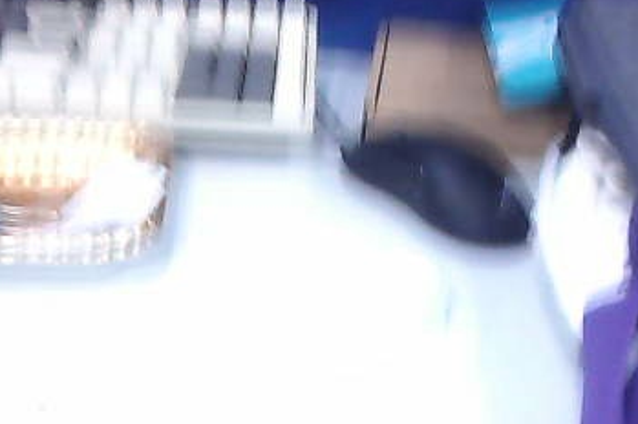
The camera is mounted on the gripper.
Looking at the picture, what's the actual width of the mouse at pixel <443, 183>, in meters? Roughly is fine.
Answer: Something like 0.05 meters.
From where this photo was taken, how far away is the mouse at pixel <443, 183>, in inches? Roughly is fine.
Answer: Close to 17 inches.
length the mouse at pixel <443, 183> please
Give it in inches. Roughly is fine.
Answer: Maybe 4 inches.
